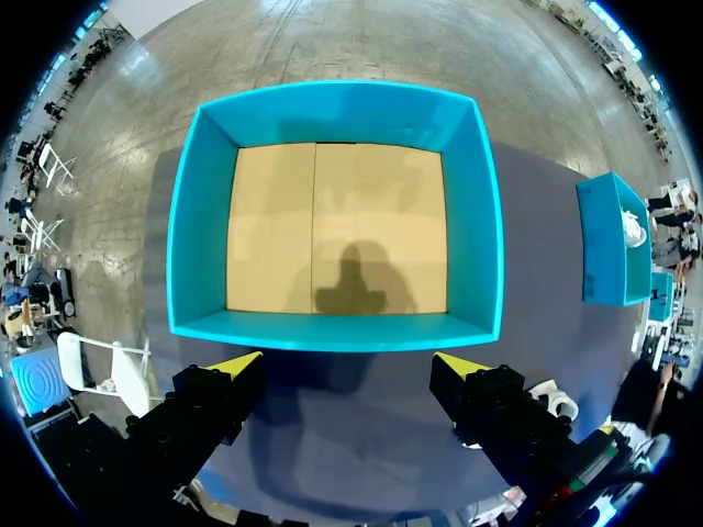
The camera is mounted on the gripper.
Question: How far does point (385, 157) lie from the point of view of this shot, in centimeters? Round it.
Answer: Close to 34 centimeters.

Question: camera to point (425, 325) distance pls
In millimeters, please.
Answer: Approximately 270 millimeters.

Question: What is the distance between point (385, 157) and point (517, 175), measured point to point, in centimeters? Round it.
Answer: About 28 centimeters.

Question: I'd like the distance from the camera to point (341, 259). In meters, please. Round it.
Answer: Its depth is about 0.34 meters.

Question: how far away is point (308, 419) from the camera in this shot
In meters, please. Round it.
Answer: Approximately 0.34 meters.

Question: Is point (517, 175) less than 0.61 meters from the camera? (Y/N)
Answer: Y

